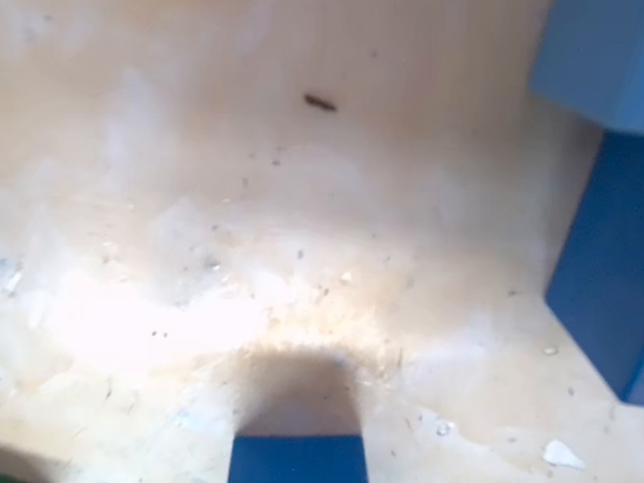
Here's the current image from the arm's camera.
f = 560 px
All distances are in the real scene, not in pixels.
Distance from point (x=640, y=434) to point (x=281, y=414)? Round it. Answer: The distance of point (x=281, y=414) from point (x=640, y=434) is about 8 centimetres.
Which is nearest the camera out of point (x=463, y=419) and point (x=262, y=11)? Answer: When point (x=463, y=419) and point (x=262, y=11) are compared by distance to the camera, the closer is point (x=262, y=11).
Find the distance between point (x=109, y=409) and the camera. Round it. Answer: Point (x=109, y=409) appears at a camera distance of 13 centimetres.
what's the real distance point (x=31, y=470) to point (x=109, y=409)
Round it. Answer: As the crow flies, point (x=31, y=470) to point (x=109, y=409) is 3 centimetres.
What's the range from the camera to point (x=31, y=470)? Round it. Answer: Seen from the camera, point (x=31, y=470) lies at a depth of 14 centimetres.
